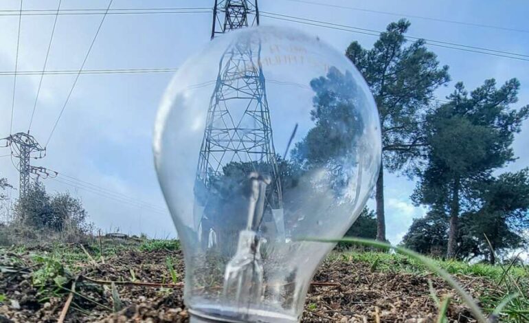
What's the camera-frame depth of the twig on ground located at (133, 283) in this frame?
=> That's 38.3 centimetres.
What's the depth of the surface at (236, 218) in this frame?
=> That's 32.8 centimetres.
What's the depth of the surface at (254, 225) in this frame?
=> That's 32.9 centimetres.
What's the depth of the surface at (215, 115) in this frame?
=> That's 33.4 centimetres.
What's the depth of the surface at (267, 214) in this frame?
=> That's 33.1 centimetres.
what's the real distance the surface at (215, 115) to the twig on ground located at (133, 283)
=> My estimate is 10.2 centimetres.
